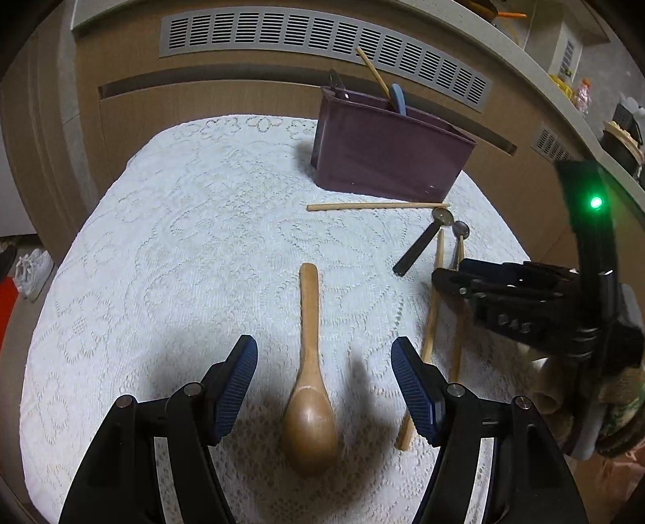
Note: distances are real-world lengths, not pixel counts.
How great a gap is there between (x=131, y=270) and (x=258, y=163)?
0.20 metres

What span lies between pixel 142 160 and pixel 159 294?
23.9 cm

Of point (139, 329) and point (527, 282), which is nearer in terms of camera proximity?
point (139, 329)

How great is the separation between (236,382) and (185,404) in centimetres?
2.5

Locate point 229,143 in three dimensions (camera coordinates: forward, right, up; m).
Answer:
(0.314, -0.133, 0.170)

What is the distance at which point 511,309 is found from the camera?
0.10m

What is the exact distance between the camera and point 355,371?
147 mm

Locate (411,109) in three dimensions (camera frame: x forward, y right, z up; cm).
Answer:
(27.6, 11.8, 20.5)

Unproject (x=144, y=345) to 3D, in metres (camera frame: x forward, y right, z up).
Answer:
(0.125, -0.115, -0.053)

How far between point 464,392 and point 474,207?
36.9 centimetres

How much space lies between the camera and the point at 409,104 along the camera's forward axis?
1.213 ft

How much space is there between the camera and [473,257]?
0.840 feet

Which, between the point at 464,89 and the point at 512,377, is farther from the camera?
the point at 464,89

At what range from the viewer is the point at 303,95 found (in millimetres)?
348

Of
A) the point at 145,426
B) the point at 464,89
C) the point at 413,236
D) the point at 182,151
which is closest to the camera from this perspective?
the point at 145,426

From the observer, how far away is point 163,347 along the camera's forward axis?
0.13 metres

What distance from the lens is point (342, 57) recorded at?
0.30 m

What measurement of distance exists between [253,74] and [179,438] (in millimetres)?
446

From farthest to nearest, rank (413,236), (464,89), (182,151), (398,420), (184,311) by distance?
(464,89) > (182,151) > (413,236) > (184,311) > (398,420)

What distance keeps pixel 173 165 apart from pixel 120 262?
0.16 meters

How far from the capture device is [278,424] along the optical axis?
11.6 cm

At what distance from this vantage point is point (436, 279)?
0.19m

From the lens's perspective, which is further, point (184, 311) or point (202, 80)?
point (202, 80)
